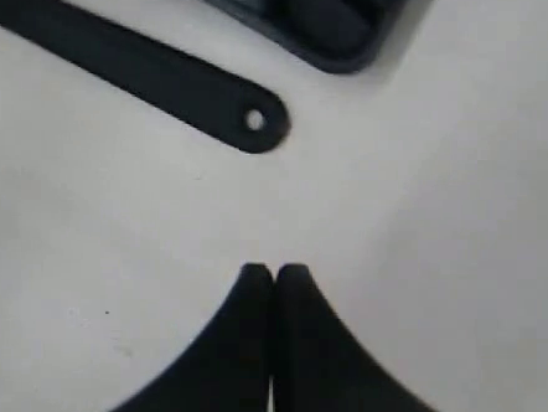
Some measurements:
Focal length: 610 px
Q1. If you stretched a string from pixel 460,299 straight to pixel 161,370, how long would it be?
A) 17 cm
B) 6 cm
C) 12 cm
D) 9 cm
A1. C

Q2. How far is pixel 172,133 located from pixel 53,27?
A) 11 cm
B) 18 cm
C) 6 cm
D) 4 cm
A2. C

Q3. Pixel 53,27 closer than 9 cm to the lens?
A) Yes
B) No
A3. B

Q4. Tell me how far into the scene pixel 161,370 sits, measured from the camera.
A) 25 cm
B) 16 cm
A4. A

